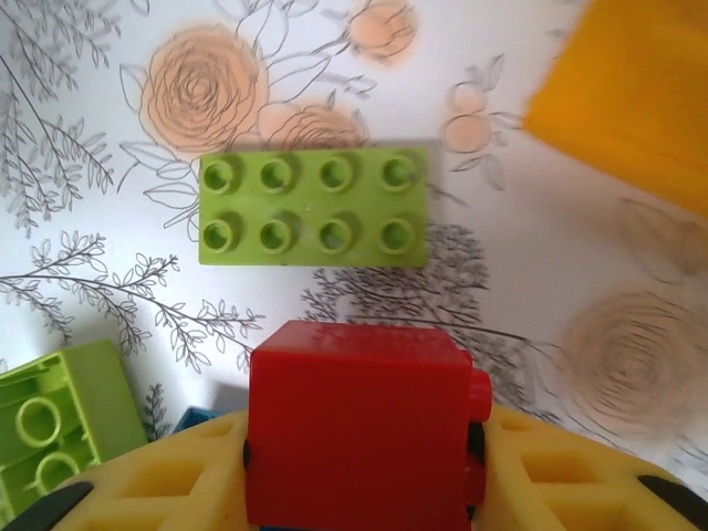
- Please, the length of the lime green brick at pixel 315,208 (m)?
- I make the lime green brick at pixel 315,208 about 0.063 meters.
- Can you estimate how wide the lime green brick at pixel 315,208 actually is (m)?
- It's about 0.031 meters across.
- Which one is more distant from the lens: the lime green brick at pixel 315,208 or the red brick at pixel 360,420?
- The farther one is the lime green brick.
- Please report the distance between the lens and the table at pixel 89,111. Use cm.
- Close to 13.7 centimeters.
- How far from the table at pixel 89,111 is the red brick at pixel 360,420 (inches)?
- approx 5.2 inches
